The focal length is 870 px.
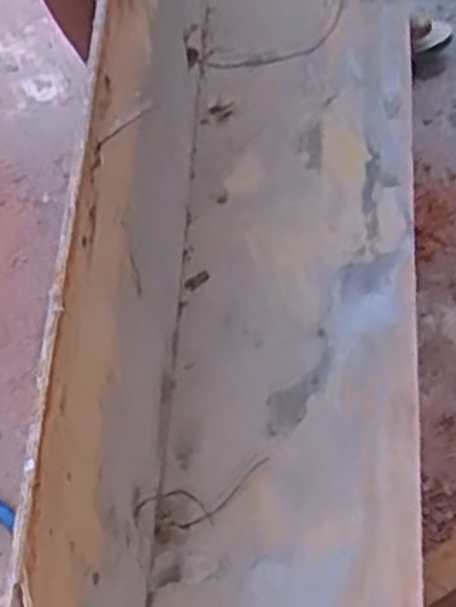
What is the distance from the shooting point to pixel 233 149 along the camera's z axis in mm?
1021

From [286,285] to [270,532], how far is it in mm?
266

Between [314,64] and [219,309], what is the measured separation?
31.9cm

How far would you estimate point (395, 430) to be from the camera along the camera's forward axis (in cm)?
80.6

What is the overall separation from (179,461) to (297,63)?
1.580 ft

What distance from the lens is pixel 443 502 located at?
0.947 metres

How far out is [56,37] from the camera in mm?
1518

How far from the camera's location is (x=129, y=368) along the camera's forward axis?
72.2 cm

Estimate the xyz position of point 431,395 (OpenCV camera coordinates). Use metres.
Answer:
(0.242, 0.111, 1.044)

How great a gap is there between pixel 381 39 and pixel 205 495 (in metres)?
0.593

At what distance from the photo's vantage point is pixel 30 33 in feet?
5.017

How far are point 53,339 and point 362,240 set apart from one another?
18.19 inches

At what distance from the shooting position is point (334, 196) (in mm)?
971

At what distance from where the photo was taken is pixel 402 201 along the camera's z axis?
0.961m

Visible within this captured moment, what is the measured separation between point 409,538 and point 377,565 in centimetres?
3.9

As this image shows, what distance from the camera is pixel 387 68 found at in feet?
3.486

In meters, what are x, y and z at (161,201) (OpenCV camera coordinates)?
(-0.064, -0.093, 0.858)

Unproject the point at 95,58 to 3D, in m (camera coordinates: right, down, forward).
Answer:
(-0.100, -0.180, 0.700)
